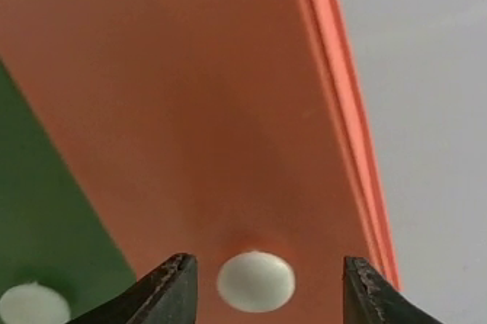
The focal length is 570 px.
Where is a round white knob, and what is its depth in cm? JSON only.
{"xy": [256, 282], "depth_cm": 16.6}
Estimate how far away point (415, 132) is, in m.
0.546
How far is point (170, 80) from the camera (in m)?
0.140
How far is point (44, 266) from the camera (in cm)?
18.1
